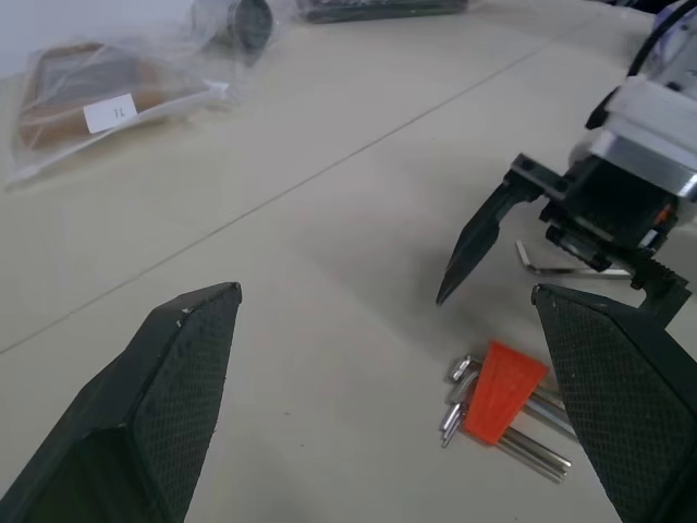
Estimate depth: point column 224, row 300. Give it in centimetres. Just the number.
9.1
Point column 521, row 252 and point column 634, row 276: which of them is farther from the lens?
point column 521, row 252
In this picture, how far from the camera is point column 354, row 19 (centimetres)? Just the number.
56.5
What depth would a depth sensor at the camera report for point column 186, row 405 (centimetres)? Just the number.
7.0
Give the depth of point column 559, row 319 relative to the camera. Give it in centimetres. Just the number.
9.1
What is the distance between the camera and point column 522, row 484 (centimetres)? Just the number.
17.0
